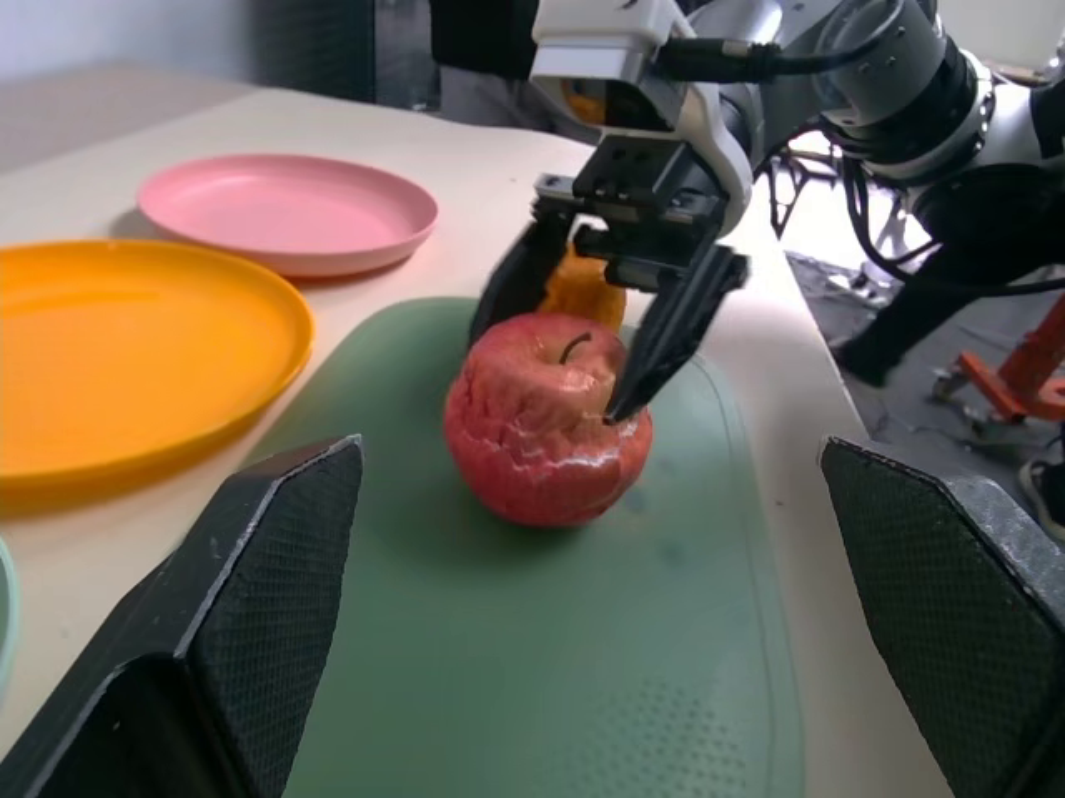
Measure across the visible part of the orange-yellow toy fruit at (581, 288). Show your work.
Physical size ≈ 3.9 cm
Edges: (552, 276), (624, 306)
Apparent size = √((624 - 552)² + (306 - 276)²) = 78 px
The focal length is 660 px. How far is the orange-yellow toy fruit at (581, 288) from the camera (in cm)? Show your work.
Distance from the camera = focal length · physical size / apparent size = 660 · 3.9 / 78 = 33.0 cm
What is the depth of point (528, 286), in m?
0.300
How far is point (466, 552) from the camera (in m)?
0.235
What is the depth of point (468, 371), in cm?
22.7
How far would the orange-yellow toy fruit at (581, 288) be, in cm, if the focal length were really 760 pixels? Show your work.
Distance from the camera = focal length · physical size / apparent size = 760 · 3.9 / 78 = 38.0 cm
